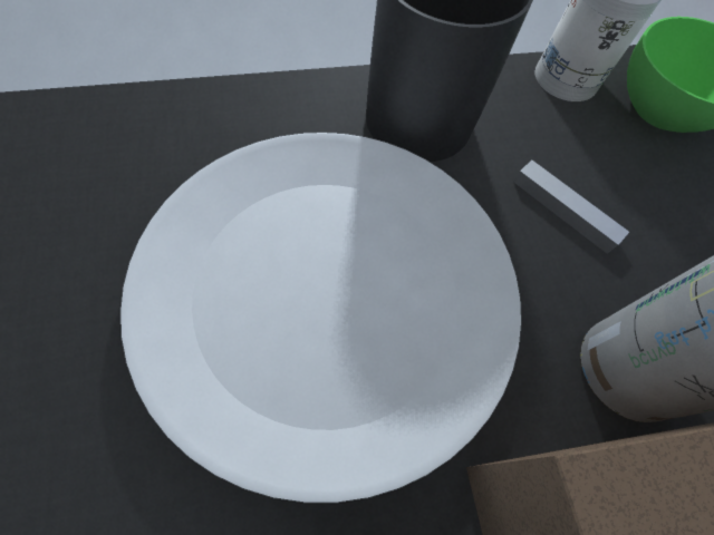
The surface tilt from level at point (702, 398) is 90 deg.
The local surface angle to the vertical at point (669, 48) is 22 deg.
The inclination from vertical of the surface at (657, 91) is 7 deg.
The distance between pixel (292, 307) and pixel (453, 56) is 7 inches.
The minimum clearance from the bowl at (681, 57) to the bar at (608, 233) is 4 inches.
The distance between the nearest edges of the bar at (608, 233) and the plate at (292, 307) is 2 inches.
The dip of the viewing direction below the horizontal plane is 63 deg.
